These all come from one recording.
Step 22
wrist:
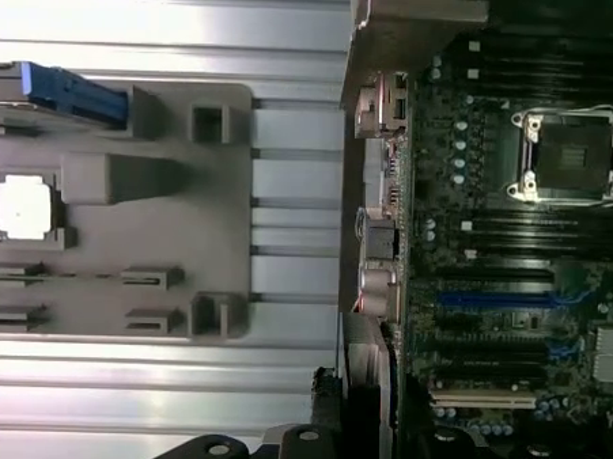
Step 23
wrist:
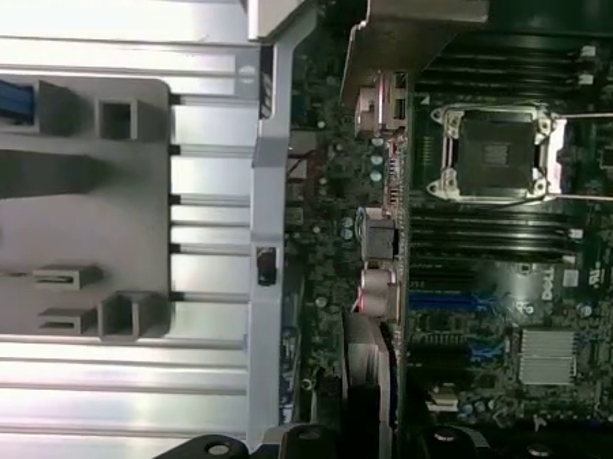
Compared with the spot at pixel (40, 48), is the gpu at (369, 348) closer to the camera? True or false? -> True.
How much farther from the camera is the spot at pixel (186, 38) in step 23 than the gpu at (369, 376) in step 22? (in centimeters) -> 29.1 cm.
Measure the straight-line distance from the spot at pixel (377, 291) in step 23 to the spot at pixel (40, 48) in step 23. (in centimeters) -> Roughly 40.0 cm.
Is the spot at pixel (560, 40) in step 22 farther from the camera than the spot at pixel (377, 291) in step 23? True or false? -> True.
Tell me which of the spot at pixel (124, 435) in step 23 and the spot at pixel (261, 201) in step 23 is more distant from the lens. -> The spot at pixel (124, 435) in step 23.
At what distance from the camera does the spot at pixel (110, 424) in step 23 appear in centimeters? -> Roughly 46.2 cm.
